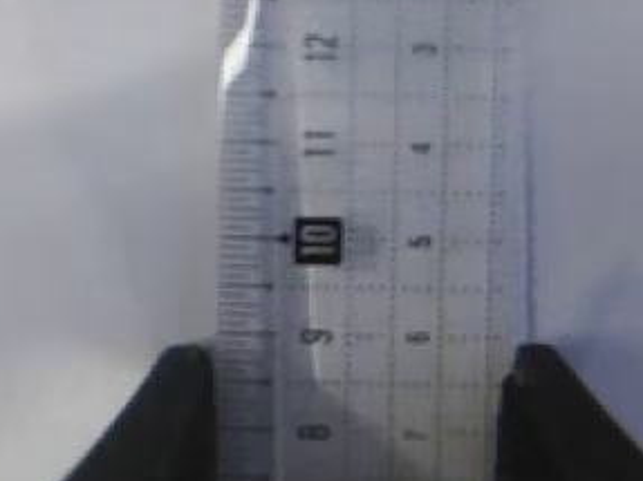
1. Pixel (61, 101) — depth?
It's 118 millimeters away.
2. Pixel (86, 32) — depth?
It's 116 millimeters away.
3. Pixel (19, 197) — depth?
It's 121 millimeters away.
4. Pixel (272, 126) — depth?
It's 113 millimeters away.
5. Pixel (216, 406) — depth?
It's 112 millimeters away.
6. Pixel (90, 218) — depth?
It's 121 millimeters away.
